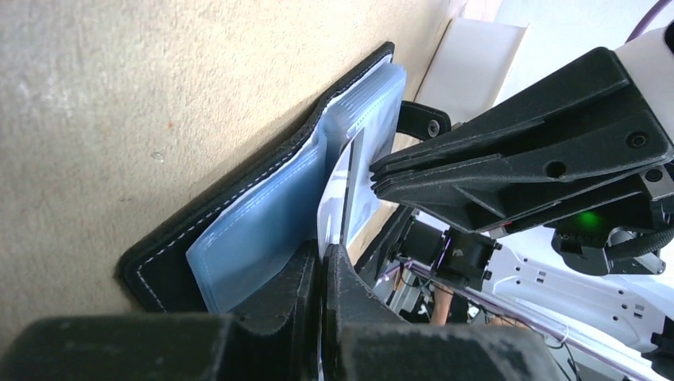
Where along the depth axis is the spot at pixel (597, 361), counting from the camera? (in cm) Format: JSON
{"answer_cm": 80.7}

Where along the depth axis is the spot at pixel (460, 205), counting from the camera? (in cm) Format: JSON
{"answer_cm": 20.3}

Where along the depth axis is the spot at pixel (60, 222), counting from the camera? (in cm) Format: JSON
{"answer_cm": 6.3}

